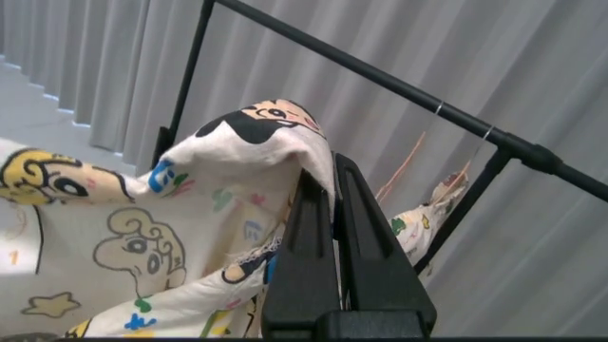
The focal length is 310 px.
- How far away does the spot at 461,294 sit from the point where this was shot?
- 112.2 cm
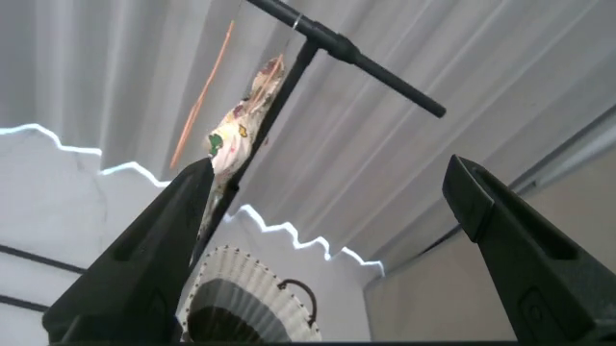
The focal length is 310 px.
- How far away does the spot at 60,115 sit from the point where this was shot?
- 125.5 cm
